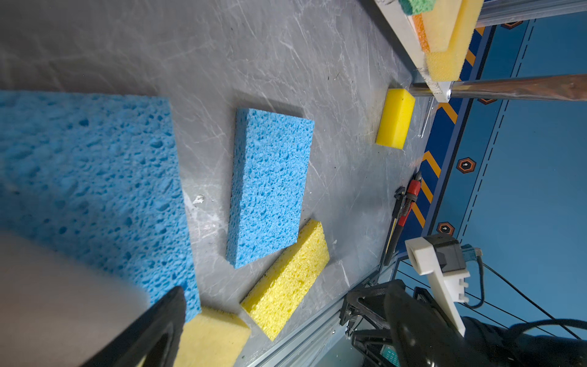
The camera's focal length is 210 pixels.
- If you read the image row by row starting at the top edge, which of the blue sponge at (272, 136) or the small yellow sponge at (274, 298) comes up first?
- the blue sponge
- A curtain is lowered over the photo from its top edge. Which of the blue sponge at (272, 136) or the small yellow sponge at (274, 298) gets covered first?
- the blue sponge
